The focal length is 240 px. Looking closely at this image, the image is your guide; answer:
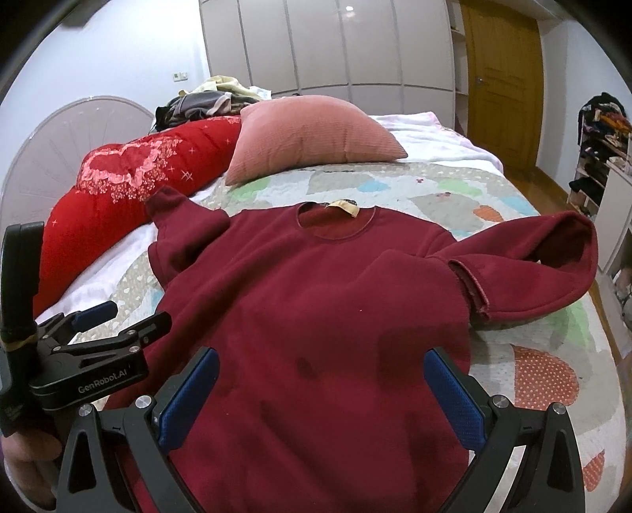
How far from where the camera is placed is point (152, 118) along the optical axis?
1.098 m

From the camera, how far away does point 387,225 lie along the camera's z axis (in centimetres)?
30.4

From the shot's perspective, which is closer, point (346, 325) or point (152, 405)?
point (152, 405)

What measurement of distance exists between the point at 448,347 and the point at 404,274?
0.225ft

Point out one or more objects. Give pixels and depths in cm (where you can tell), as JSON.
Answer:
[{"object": "wooden door", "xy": [502, 79]}, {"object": "dark red long-sleeved sweater", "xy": [316, 308], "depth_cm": 20.0}]

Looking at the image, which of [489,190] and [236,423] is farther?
[489,190]

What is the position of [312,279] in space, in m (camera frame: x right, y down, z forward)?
(-0.005, 0.000, 0.245)

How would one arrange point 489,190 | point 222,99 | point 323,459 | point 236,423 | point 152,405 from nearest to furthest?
point 152,405 → point 323,459 → point 236,423 → point 489,190 → point 222,99

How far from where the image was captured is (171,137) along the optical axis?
52.5 centimetres

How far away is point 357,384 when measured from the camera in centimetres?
16.2

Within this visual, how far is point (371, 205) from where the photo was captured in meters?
0.363

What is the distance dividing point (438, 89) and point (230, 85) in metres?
1.531

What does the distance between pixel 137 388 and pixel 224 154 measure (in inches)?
24.80

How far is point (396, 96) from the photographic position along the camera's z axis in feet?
4.680

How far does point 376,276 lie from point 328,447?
0.136m

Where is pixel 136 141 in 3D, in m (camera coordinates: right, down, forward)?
(-0.565, -0.434, 0.516)

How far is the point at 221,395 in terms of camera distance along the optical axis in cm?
17.3

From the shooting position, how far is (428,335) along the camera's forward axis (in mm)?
161
